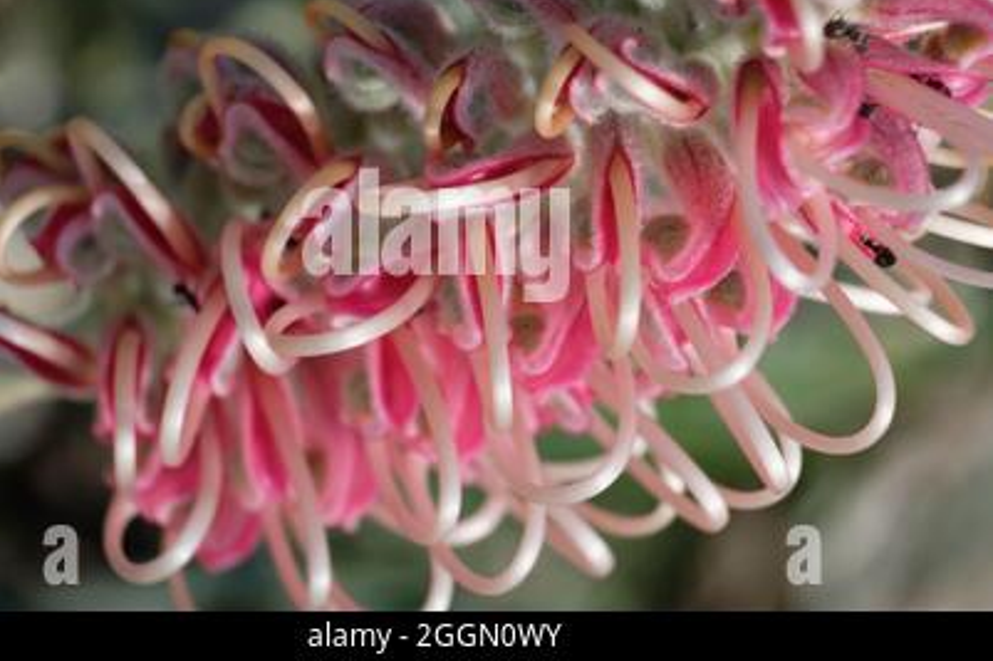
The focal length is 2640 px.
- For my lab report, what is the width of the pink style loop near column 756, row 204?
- 0.5 cm
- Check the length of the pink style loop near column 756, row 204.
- 1.4 cm
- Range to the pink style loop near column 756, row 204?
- 16.0 cm
